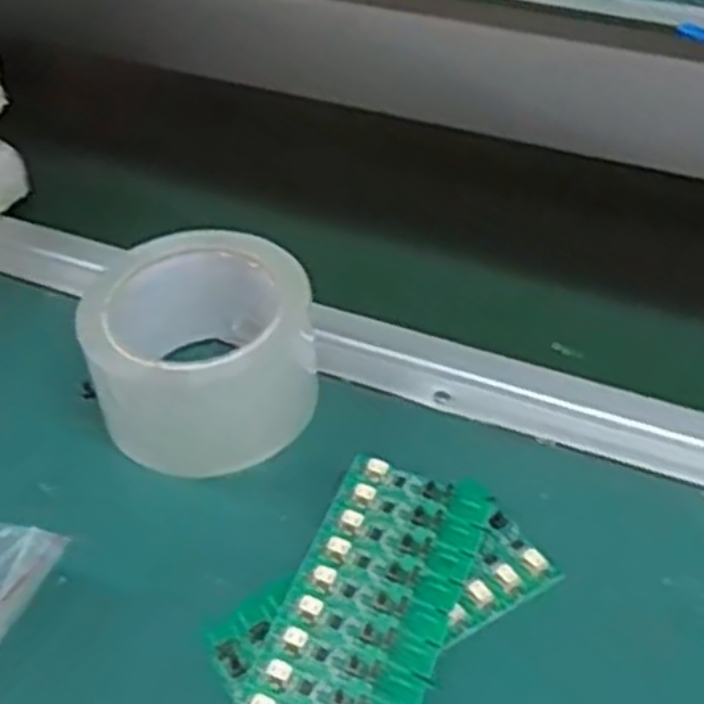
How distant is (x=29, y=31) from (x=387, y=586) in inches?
24.02

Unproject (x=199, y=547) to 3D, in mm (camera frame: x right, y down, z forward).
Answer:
(-66, 85, 449)

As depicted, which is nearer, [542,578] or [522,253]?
[542,578]

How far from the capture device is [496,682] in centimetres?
39.1

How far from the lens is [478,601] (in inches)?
16.28

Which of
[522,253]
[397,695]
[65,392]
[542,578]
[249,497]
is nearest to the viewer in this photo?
[397,695]

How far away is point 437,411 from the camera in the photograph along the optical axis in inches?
19.55

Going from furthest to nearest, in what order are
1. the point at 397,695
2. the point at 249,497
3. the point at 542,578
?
the point at 249,497 > the point at 542,578 > the point at 397,695

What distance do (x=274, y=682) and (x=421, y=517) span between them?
0.296 feet

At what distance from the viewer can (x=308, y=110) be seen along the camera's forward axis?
75.5cm

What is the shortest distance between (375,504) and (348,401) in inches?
3.03

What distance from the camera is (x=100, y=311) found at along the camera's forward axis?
0.465 m

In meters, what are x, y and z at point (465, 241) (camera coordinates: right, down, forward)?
(0.091, -0.089, 0.806)

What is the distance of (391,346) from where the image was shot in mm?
515

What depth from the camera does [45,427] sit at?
0.498 m

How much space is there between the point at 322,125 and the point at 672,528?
44.1cm

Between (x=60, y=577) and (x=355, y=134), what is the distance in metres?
0.448

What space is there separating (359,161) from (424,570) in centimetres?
44.5

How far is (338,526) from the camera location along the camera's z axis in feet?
1.401

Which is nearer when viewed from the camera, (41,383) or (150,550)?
(150,550)

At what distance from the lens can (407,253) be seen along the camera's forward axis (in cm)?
81.0

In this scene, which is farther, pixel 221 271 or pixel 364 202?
pixel 364 202

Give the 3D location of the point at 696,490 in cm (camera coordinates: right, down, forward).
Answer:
(15.4, 6.2, 45.3)
